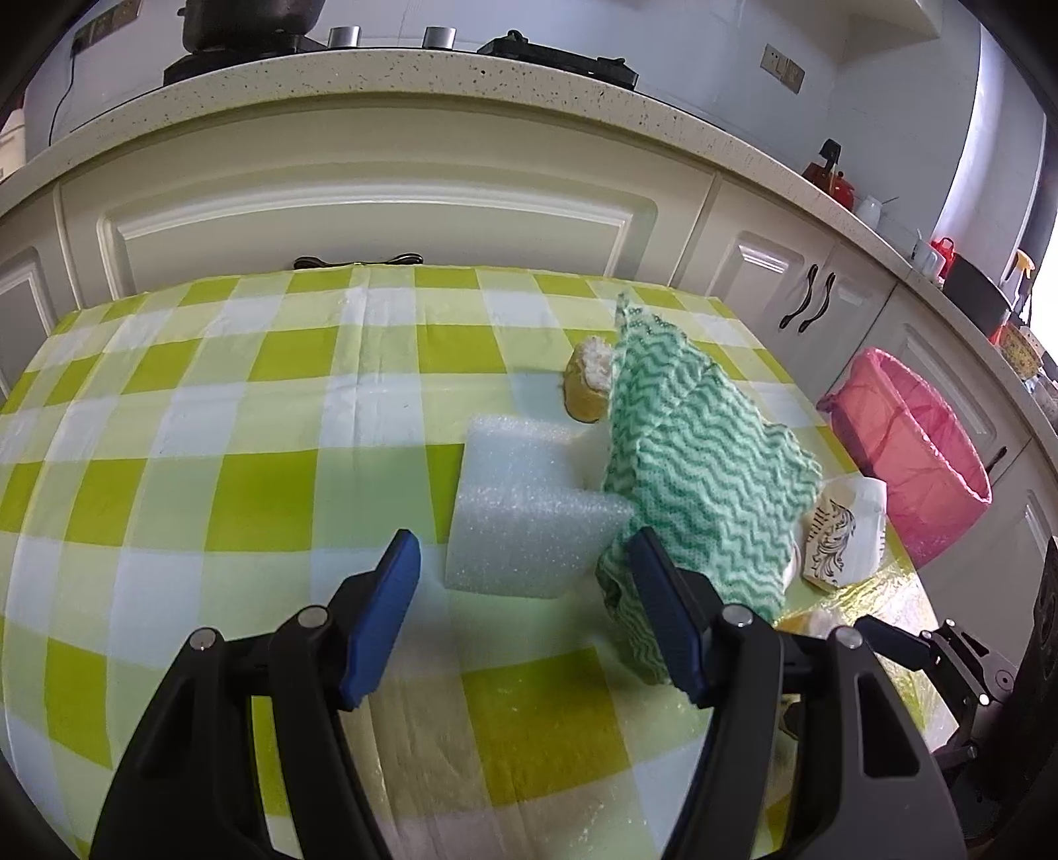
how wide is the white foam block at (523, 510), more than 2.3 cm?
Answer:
Yes.
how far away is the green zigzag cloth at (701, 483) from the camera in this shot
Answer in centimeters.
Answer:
The green zigzag cloth at (701, 483) sits about 12.4 cm away.
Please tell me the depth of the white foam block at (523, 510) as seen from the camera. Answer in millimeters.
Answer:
The white foam block at (523, 510) sits about 126 mm away.
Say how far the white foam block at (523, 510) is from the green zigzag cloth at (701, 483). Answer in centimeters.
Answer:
It comes to 5.9 cm.
